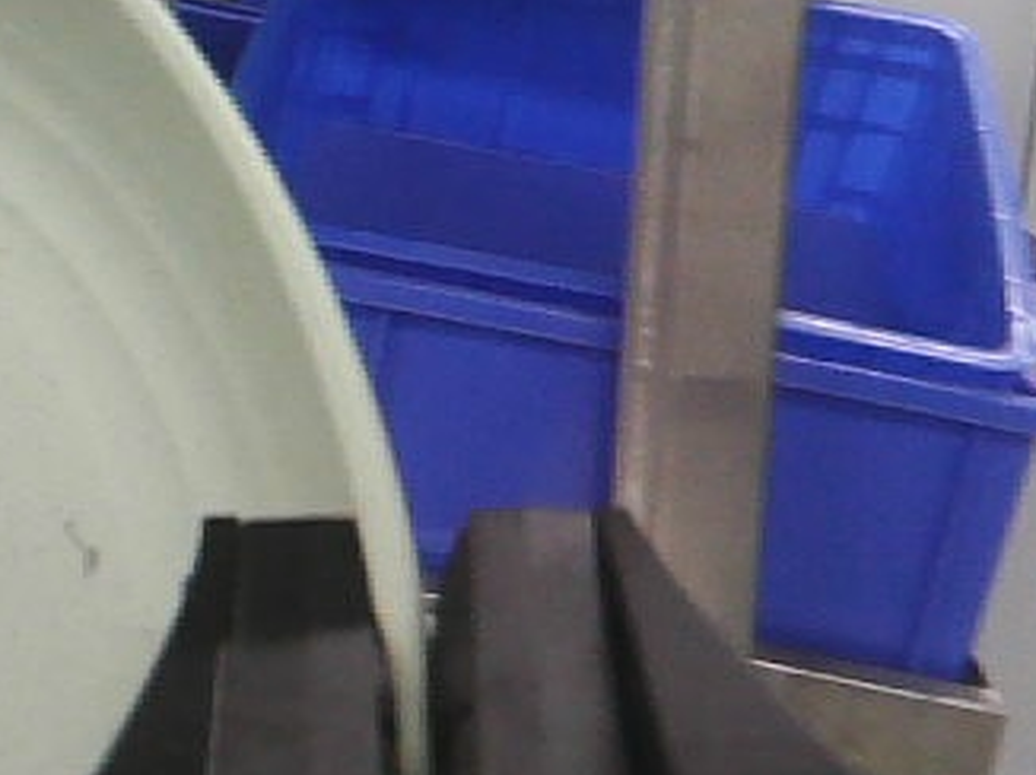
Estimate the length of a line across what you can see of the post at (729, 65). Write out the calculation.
Actual size ~ 6.3 cm
Edge pixels: (642, 60), (795, 70)
Size in the image = sqrt((795 - 642)**2 + (70 - 60)**2) = 153 px
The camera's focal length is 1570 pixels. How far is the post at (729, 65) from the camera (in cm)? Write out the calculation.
Distance = focal length * actual size / size in the image = 1570 * 6.3 / 153 = 64.6 cm
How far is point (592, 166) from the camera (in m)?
1.064
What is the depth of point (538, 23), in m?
1.030
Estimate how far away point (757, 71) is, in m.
0.662
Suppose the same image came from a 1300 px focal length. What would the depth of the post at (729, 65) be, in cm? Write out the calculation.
Distance = focal length * actual size / size in the image = 1300 * 6.3 / 153 = 53.5 cm
